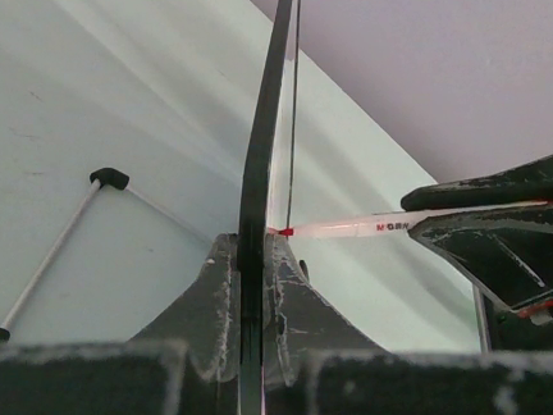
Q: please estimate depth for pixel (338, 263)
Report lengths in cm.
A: around 49.3 cm
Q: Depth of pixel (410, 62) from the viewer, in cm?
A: around 79.5 cm
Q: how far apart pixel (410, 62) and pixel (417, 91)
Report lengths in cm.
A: around 4.7 cm
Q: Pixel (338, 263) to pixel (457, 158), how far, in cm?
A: around 44.9 cm
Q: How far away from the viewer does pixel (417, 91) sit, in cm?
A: around 81.6 cm
